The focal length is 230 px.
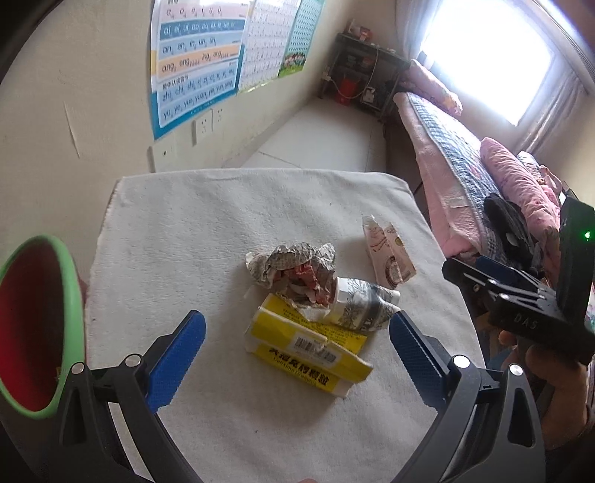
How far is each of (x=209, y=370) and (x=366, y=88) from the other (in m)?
2.386

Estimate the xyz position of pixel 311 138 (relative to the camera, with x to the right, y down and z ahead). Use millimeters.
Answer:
(82, -699, 1307)

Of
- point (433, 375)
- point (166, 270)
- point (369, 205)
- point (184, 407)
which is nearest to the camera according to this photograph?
point (433, 375)

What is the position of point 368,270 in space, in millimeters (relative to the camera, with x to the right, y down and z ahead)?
(93, 26, 290)

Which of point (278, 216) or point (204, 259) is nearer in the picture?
point (204, 259)

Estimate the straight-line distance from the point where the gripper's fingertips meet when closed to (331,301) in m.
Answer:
0.074

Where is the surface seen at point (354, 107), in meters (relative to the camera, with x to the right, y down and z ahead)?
(0.556, -1.412, 1.894)

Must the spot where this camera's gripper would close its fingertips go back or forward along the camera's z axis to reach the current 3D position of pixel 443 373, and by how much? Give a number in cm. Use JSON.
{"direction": "back", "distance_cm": 7.1}

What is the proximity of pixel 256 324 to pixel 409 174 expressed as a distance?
99.9 cm

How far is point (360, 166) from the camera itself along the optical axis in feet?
4.178

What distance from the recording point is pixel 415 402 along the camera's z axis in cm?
20.3

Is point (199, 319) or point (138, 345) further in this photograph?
point (138, 345)

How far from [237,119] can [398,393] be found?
3.075 feet

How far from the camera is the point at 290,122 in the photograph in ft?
4.493

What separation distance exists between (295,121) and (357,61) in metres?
1.130

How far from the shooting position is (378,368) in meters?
0.222

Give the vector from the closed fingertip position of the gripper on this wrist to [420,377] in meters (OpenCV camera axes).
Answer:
(0.049, 0.016, -0.059)

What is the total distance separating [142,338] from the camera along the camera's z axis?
0.176 meters

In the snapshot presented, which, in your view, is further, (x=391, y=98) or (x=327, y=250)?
(x=391, y=98)

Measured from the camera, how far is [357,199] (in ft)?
1.197

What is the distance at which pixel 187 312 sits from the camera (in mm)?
205

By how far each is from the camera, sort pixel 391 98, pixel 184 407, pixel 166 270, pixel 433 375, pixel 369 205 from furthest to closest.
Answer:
pixel 391 98 → pixel 369 205 → pixel 166 270 → pixel 184 407 → pixel 433 375

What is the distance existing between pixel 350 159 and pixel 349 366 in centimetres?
132.2

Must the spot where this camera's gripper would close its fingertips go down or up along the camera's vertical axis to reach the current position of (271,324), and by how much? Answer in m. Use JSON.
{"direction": "down", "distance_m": 0.024}

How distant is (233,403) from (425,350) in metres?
0.178

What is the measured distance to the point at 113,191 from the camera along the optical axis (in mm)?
251

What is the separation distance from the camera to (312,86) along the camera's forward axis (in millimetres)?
1503
